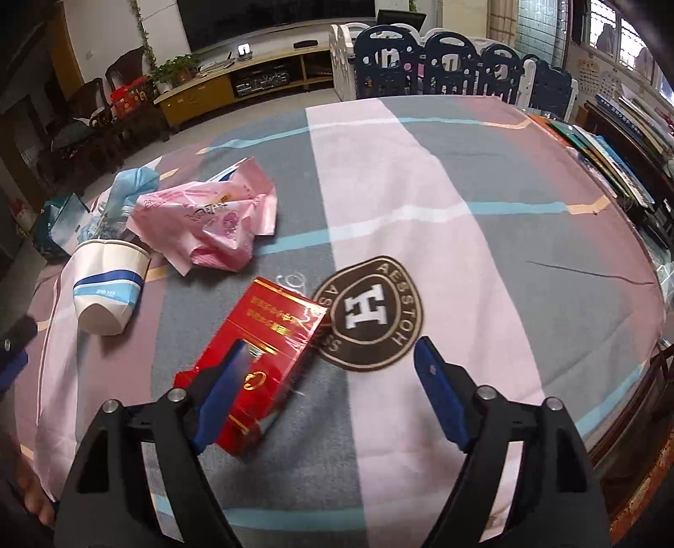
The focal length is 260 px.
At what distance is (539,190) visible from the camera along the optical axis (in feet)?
0.726

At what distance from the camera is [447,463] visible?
109 mm

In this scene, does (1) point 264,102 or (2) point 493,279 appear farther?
(1) point 264,102

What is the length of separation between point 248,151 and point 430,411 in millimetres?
348

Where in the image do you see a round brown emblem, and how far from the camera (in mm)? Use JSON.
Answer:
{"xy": [373, 314], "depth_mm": 162}

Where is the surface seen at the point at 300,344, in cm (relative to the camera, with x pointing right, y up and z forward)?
(-1.8, -3.9, 13.8)

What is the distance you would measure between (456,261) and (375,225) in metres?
0.072

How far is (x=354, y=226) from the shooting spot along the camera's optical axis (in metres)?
0.212

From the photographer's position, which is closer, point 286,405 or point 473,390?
point 473,390

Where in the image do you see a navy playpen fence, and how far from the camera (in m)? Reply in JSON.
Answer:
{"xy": [455, 70], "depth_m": 0.989}

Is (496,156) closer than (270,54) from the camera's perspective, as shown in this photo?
Yes

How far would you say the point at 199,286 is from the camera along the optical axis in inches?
7.70

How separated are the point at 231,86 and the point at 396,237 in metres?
2.147

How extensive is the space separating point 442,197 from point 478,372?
0.156 meters

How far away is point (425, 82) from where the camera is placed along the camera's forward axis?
1.073 metres

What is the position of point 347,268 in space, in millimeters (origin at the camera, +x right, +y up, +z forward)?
(10, 3, 189)

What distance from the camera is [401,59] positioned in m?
0.957

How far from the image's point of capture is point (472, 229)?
0.197m

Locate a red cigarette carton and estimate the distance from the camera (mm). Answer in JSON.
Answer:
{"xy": [261, 363], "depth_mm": 132}

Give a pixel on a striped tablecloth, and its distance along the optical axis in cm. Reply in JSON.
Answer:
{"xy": [485, 177], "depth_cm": 23.6}

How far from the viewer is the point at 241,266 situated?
19.4cm
